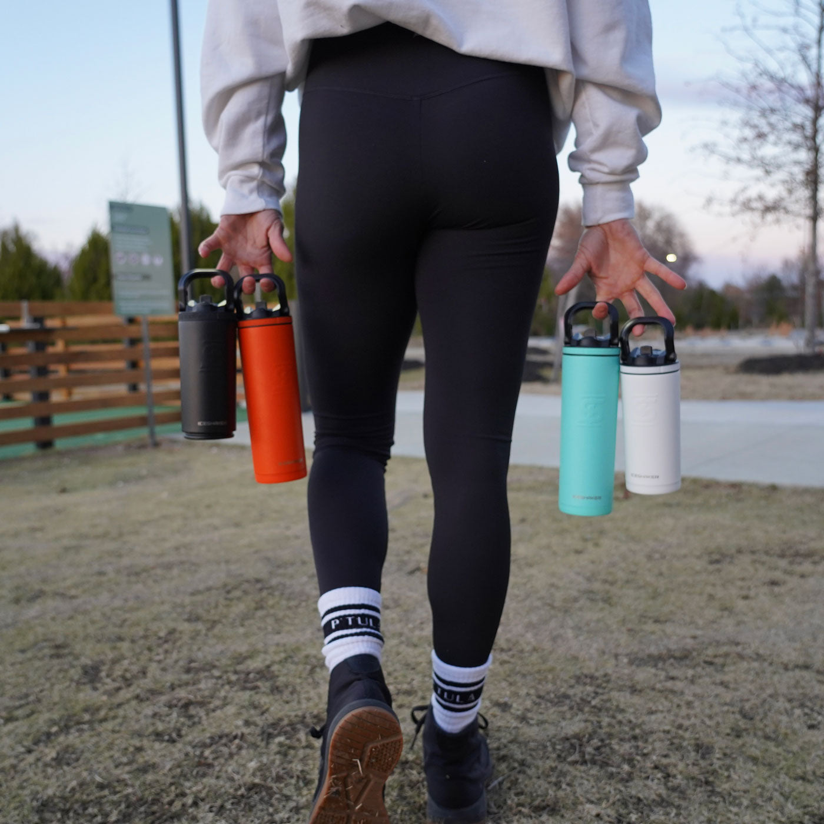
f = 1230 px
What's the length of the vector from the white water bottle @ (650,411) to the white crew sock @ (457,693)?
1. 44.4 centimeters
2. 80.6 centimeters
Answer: 1. 44.4 centimeters
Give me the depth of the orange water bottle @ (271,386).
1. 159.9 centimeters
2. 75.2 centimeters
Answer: 1. 159.9 centimeters
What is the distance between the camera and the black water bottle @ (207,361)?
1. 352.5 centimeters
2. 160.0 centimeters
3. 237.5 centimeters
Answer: 2. 160.0 centimeters
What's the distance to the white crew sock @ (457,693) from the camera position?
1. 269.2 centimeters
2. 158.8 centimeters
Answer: 2. 158.8 centimeters
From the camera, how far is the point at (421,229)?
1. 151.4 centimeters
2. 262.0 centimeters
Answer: 1. 151.4 centimeters
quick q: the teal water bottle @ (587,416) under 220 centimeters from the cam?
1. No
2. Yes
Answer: 2. Yes
